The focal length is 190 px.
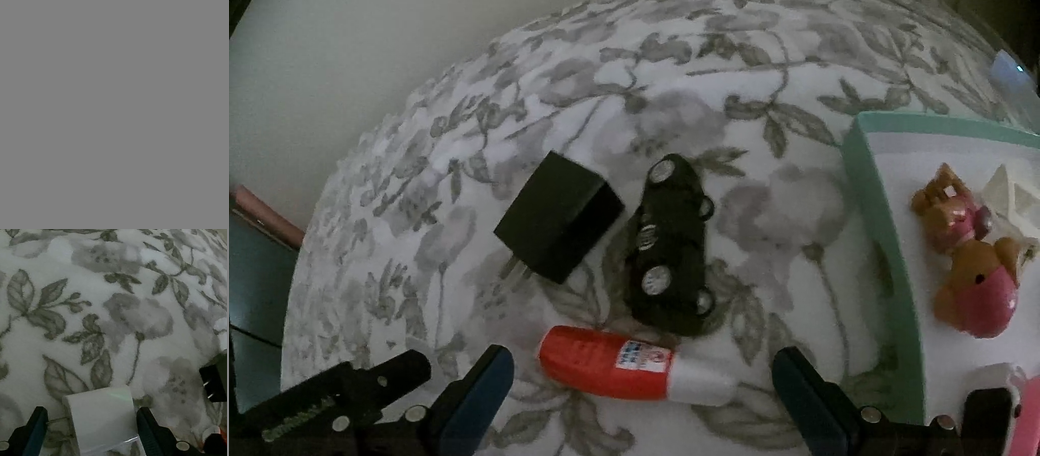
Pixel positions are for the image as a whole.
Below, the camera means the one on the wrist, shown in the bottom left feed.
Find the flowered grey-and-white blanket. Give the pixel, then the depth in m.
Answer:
[20,313], 0.140 m

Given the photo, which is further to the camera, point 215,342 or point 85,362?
point 215,342

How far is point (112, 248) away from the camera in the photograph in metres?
0.180

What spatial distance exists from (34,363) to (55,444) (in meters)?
0.064

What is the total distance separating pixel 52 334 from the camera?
143 mm

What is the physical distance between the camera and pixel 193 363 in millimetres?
172

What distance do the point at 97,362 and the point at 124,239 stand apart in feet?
0.521

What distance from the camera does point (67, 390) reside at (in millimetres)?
133

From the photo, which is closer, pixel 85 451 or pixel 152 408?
pixel 85 451

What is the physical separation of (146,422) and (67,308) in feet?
0.362

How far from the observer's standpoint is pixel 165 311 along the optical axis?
7.17 inches

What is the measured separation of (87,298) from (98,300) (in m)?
0.010

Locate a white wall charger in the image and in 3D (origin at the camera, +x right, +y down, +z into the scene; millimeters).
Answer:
(103,420), at (-5, 48, 105)

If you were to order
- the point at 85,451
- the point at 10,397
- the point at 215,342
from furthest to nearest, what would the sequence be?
the point at 215,342, the point at 10,397, the point at 85,451

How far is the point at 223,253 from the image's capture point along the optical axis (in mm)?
275

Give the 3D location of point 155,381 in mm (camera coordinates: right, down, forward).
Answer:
(36, 33, 155)

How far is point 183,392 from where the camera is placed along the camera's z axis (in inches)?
6.29

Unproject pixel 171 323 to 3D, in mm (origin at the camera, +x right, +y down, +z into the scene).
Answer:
(58, -20, 179)

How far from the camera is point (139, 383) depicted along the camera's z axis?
0.493 ft
